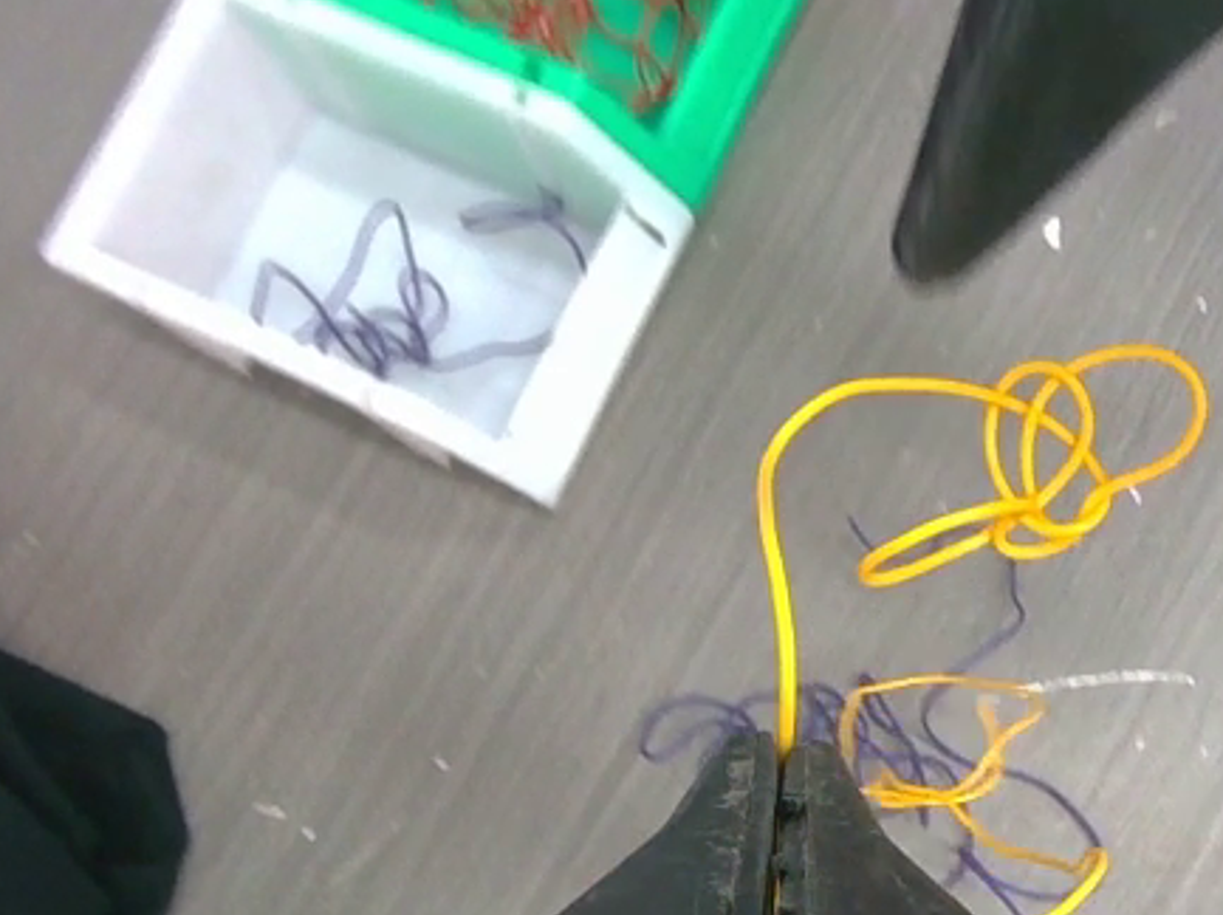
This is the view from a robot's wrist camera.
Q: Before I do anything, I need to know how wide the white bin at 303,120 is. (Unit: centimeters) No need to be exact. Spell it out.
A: Twelve centimetres.
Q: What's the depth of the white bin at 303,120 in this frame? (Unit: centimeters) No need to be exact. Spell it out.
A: Forty-eight centimetres.
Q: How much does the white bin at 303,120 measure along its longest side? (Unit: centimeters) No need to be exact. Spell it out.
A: Nineteen centimetres.
